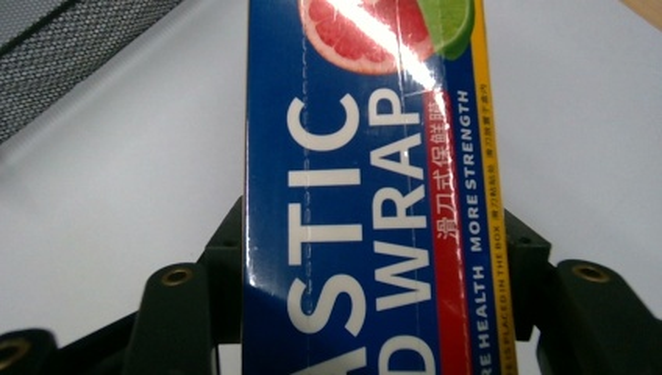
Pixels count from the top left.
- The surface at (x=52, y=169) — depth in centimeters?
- 23 centimeters
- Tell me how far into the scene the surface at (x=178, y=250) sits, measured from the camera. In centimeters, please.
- 22 centimeters
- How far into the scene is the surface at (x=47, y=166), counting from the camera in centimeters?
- 23 centimeters
